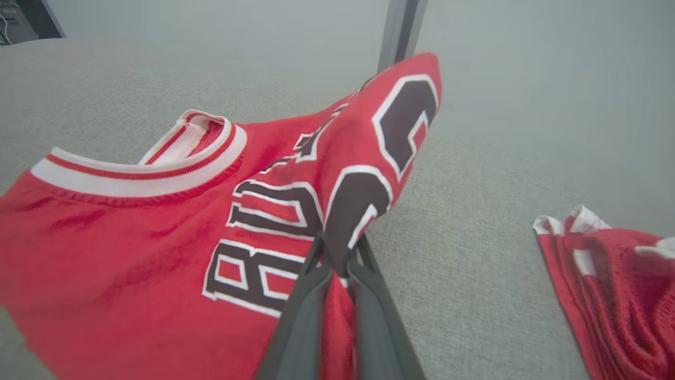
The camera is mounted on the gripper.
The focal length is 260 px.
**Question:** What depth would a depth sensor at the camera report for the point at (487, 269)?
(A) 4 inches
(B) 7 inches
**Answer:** (B) 7 inches

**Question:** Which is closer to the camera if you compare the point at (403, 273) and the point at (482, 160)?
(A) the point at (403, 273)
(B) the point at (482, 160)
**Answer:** (A) the point at (403, 273)

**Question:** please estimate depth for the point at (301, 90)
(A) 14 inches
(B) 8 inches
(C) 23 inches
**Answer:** (A) 14 inches

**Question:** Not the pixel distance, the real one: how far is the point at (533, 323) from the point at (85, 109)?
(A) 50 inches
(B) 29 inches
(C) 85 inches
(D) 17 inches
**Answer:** (D) 17 inches

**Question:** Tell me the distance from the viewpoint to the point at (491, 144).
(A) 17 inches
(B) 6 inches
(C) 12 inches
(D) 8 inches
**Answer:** (C) 12 inches

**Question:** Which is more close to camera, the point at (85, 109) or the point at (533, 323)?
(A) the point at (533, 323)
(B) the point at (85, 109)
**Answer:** (A) the point at (533, 323)

